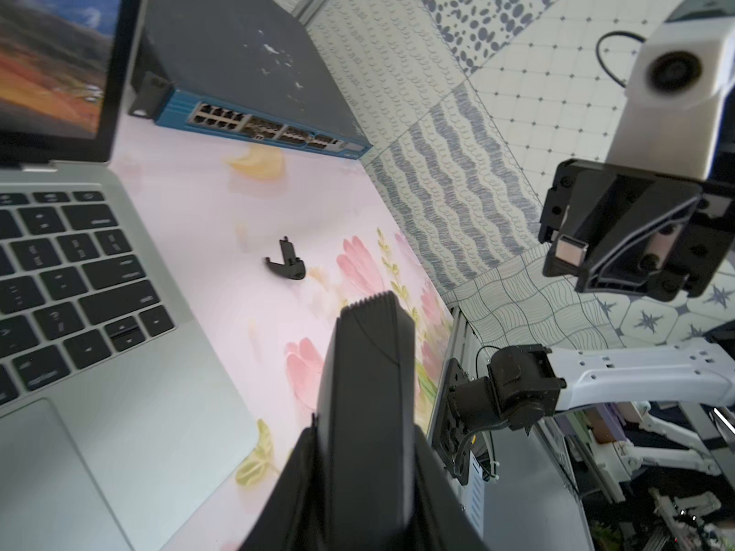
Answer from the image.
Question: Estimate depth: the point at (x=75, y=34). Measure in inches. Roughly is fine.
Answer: About 6 in

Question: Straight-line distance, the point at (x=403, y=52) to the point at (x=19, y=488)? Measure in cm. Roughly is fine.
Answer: About 80 cm

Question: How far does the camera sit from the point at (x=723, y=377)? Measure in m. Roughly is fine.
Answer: About 0.37 m

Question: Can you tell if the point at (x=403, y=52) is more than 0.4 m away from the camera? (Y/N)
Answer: Y

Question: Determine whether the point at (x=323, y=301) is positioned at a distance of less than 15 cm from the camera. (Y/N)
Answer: N

